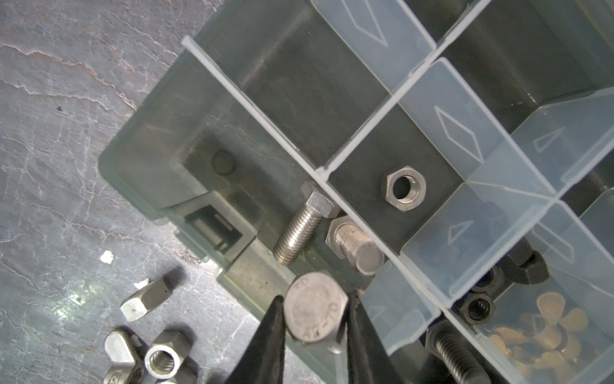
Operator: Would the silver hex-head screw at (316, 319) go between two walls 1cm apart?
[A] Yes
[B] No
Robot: B
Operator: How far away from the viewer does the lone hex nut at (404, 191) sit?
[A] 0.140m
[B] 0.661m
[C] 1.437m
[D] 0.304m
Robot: A
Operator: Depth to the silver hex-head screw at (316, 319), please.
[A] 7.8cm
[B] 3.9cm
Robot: A
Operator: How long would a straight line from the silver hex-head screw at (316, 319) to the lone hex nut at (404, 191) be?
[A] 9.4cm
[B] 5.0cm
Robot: A
